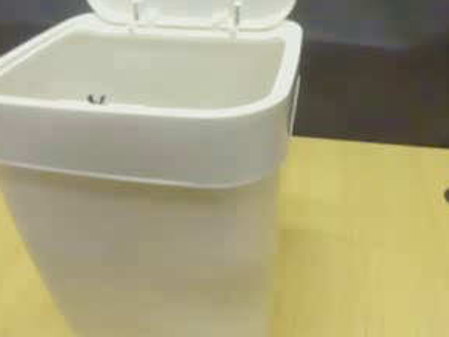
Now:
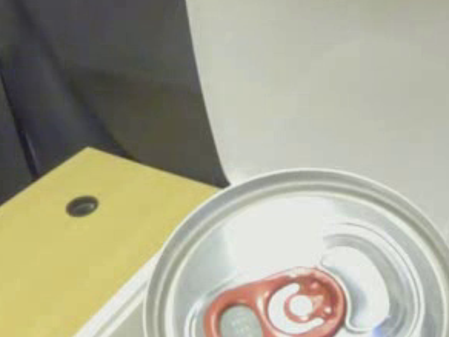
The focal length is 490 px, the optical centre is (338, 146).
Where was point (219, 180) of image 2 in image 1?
hidden
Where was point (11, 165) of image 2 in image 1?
out of view
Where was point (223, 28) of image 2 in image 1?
out of view
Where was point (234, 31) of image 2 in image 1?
out of view
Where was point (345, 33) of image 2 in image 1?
out of view
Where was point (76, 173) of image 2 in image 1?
out of view
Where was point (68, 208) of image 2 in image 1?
out of view
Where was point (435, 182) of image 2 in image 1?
out of view
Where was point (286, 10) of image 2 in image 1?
out of view
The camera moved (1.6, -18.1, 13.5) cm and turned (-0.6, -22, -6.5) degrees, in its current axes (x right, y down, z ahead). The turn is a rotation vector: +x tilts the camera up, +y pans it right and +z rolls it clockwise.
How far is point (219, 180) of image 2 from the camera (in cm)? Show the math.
In image 1: hidden, so can't triangulate
Depth ~ 74.4 cm
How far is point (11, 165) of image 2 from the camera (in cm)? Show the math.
In image 1: out of view, so can't triangulate
Depth ~ 91.7 cm
